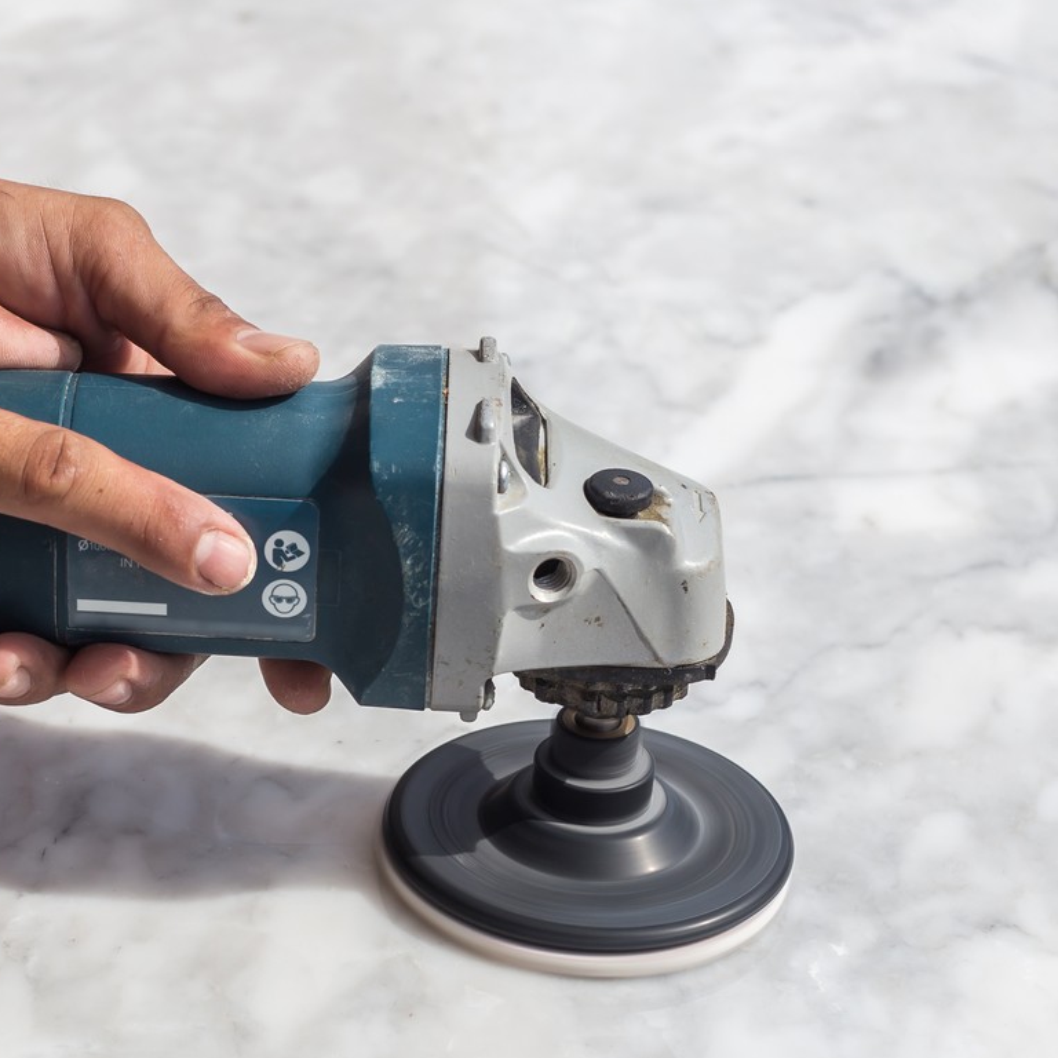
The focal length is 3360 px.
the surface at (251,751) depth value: 92.3 centimeters
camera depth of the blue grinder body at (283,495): 81.2 centimeters
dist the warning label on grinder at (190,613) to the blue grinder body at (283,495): 4.0 centimeters
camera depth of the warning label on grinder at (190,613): 83.0 centimeters
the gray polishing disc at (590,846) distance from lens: 85.5 centimeters
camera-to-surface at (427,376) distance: 80.7 centimeters
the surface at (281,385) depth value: 82.9 centimeters
